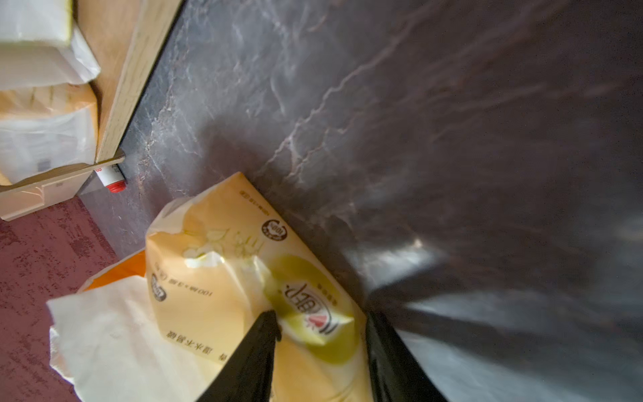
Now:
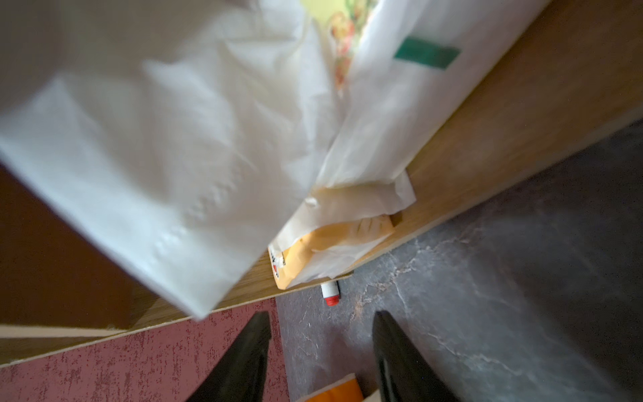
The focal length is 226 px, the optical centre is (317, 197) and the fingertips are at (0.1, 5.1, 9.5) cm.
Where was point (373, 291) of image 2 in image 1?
[143, 168]
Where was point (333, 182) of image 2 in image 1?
out of view
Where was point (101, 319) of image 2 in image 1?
out of view
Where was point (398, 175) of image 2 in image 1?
[70, 38]
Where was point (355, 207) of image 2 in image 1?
[13, 74]
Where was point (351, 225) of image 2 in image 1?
[13, 97]
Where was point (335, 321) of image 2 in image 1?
[133, 205]
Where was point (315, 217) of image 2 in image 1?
out of view
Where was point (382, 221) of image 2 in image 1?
[72, 92]
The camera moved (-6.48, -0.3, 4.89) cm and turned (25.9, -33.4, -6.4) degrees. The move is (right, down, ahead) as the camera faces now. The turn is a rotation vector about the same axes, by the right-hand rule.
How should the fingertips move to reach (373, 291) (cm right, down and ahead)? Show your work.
Same point in image 1: (143, 168)
Lens distortion: small
With the camera's turn undone = (143, 168) rotated by (-25.9, 33.4, 6.4) degrees = (297, 261)
Disparity in x = 297 − 373 = -76 px
Pixels from centre = 297 − 317 = -20 px
Depth = (focal length × move right − pixels from centre × move ahead) ÷ disparity = (226 × (-6.48) − (-20) × 4.89) ÷ (-76) = (-1464.48 − (-97.8)) ÷ (-76) = -1366.68 ÷ (-76) = 18.0 cm
Right of the camera ≈ 4.5 cm
Down from the camera ≈ 7.0 cm
From the fingertips = (right, down, depth) − fingertips = (4.5, 7.0, 18.0) − (0.1, 5.1, 9.5) = (4.4, 1.9, 8.5) cm
Between the fingers? no
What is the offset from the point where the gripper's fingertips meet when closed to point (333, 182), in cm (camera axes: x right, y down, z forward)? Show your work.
Same point in image 1: out of view, so can't triangulate
Depth by eye ≈ 9.4 cm
Right of the camera = (x − centre x) × depth ÷ focal length = (333 − 317) × 9.4 ÷ 226 = 0.7 cm
Down from the camera = (y − centre y) × depth ÷ focal length = (182 − 197) × 9.4 ÷ 226 = -0.6 cm
From the fingertips = (right, down, depth) − fingertips = (0.7, -0.6, 9.4) − (0.1, 5.1, 9.5) = (0.6, -5.7, -0.1) cm
Between the fingers? no
